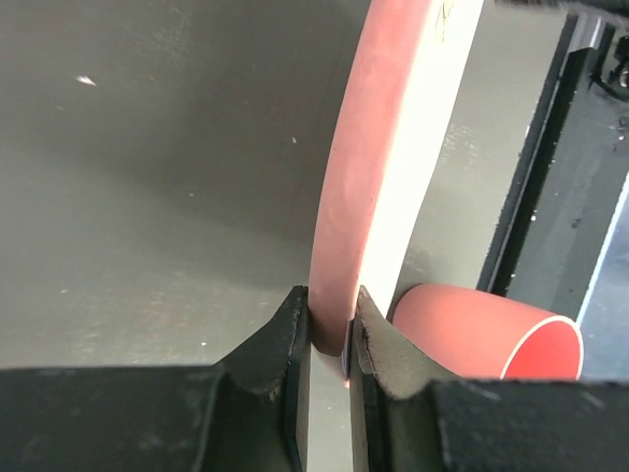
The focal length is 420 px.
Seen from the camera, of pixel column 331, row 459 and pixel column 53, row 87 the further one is pixel column 331, row 459.
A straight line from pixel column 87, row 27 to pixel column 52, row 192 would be eight centimetres long.
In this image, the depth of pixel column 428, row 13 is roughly eight centimetres.
